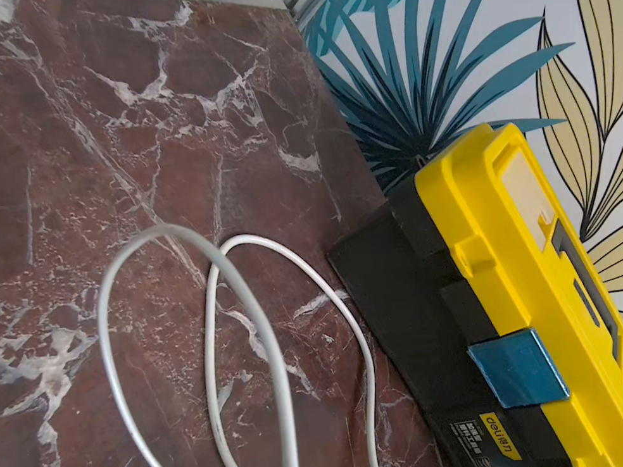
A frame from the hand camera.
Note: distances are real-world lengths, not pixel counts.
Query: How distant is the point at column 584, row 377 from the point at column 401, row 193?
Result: 20.6 cm.
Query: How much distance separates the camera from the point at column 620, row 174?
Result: 50.0 cm.
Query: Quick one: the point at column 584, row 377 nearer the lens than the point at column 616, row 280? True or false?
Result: True.
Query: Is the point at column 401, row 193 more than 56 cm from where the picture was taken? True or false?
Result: False.
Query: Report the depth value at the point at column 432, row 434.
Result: 46.2 cm.
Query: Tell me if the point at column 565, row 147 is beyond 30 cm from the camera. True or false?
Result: True.
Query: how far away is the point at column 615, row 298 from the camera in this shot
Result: 52.6 cm.
